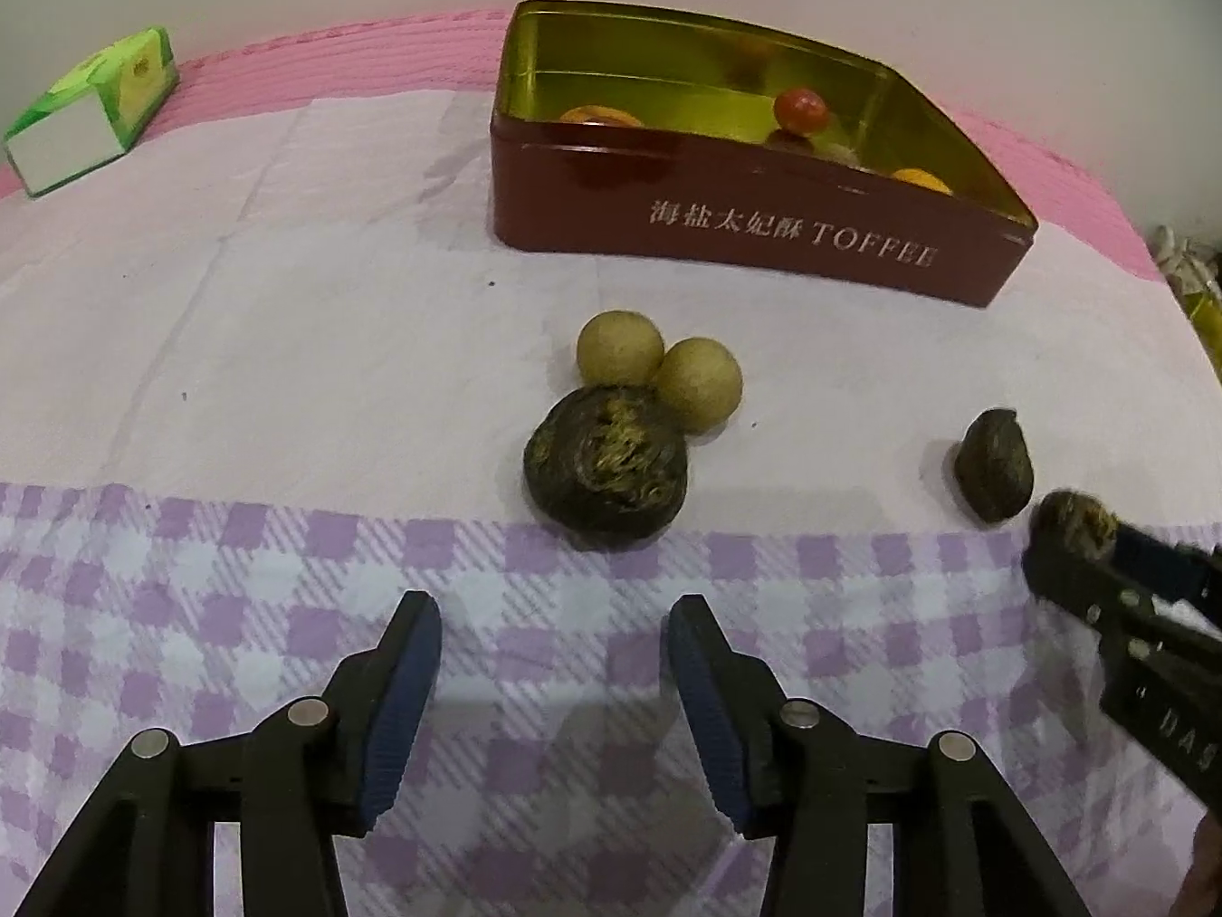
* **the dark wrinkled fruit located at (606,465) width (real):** 3.8 centimetres
